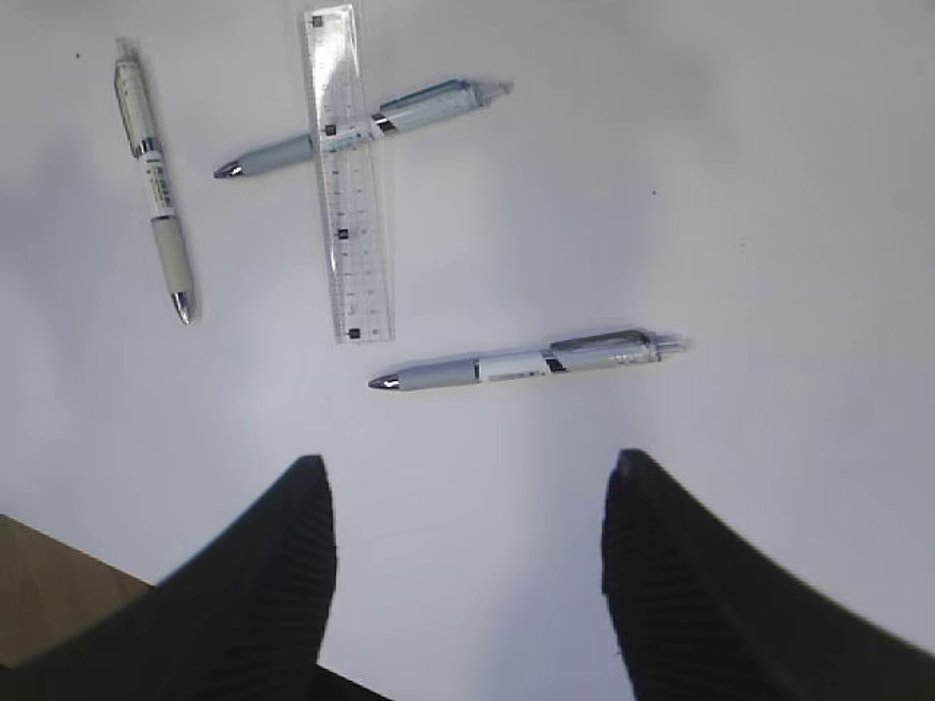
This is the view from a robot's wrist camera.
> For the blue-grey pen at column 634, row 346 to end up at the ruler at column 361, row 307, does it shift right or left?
left
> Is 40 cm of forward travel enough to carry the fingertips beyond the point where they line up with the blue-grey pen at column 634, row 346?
yes
